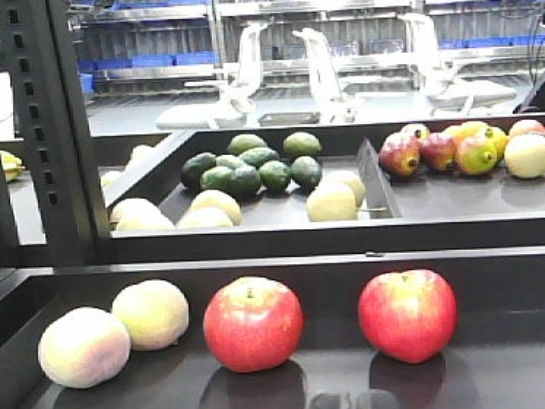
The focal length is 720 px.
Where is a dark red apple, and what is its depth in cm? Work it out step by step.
Location: (253, 320)
Edge pixels: (203, 324), (303, 324)
Size in the image = 303 - 203 = 100 px
True size ≈ 9.7 cm
Distance = focal length × true size / size in the image = 720 × 9.7 / 100 = 69.8 cm
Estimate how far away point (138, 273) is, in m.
0.825
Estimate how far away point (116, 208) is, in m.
1.028
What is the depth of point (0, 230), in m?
0.894
